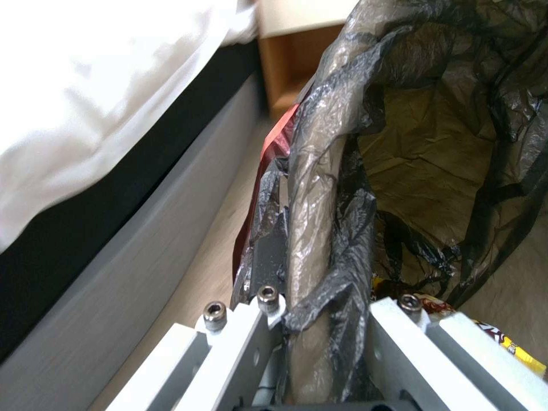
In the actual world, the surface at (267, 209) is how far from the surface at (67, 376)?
48.3 cm
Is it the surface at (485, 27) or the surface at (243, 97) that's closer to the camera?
the surface at (485, 27)
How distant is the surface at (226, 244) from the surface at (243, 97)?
32.2 cm
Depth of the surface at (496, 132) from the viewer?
18.3 cm
